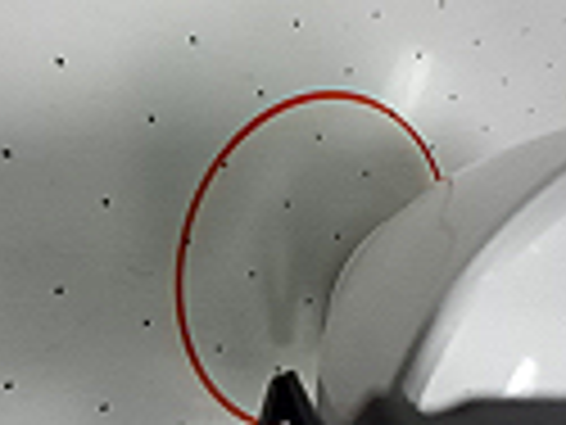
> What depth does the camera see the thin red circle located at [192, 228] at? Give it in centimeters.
About 12 centimeters from the camera.
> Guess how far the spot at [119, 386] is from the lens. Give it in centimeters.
12 centimeters, roughly.
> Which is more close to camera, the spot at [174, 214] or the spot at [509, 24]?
The spot at [174, 214].
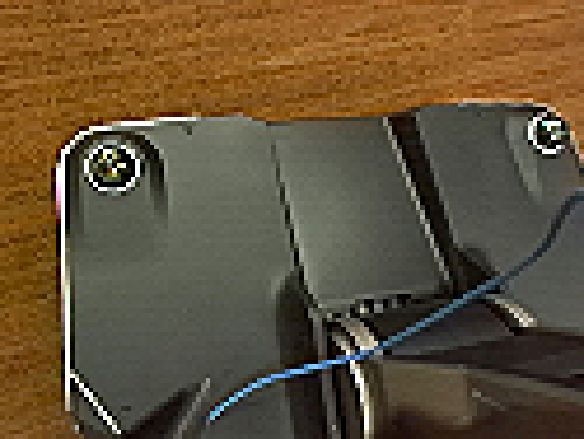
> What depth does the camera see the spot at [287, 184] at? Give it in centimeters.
About 51 centimeters from the camera.
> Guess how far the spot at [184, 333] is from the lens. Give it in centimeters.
41 centimeters, roughly.
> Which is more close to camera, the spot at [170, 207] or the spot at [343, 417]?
The spot at [343, 417].
